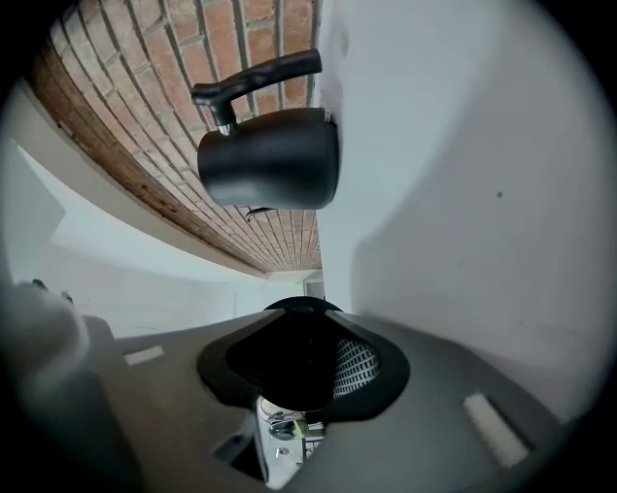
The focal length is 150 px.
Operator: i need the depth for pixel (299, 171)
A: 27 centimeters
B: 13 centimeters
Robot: B
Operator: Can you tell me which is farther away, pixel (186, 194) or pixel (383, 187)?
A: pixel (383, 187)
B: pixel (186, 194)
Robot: B
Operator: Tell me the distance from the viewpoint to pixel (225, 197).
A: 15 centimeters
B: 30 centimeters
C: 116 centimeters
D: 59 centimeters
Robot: A
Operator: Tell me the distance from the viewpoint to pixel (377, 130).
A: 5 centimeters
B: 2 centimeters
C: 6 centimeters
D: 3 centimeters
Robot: C
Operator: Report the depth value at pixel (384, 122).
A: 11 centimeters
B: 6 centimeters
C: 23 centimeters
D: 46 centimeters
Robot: B
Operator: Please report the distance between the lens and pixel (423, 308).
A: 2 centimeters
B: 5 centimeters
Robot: B
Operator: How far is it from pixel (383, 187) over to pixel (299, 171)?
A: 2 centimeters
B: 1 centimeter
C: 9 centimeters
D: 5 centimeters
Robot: C
